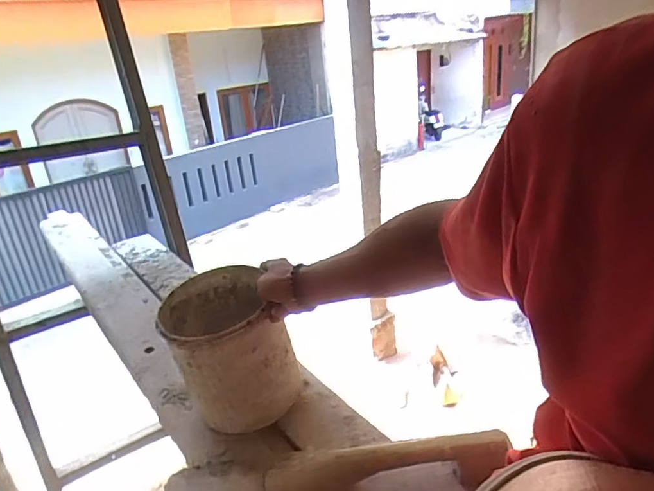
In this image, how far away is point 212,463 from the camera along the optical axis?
701 mm

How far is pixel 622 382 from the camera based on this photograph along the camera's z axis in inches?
8.40

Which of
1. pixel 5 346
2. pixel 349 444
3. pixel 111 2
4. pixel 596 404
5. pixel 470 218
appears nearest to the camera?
pixel 596 404

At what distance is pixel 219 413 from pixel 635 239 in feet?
2.10

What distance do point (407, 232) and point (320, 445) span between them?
367mm

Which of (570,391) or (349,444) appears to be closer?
(570,391)

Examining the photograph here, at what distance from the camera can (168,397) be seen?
2.761 ft

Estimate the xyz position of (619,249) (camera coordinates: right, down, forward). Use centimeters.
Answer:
(12.0, 0.2, 20.5)

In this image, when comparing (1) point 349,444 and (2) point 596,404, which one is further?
(1) point 349,444

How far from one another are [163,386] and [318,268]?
0.44 m

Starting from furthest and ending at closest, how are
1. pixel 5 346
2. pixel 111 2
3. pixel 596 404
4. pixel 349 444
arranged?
1. pixel 111 2
2. pixel 5 346
3. pixel 349 444
4. pixel 596 404

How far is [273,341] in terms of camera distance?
0.70m

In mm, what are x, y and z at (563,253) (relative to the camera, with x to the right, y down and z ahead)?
(111, 4, 233)

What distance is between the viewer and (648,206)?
195 mm

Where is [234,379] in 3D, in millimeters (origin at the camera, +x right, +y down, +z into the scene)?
(-132, 190, 691)

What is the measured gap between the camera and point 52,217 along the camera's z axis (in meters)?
1.75

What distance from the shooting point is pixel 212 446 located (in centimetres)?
73.1

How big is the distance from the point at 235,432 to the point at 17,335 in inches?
30.35

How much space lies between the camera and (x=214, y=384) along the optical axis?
0.69 metres

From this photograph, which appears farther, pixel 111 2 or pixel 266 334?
pixel 111 2

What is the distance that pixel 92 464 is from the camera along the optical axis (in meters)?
1.29

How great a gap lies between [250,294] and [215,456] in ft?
0.85

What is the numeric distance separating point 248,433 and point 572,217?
64.7 cm
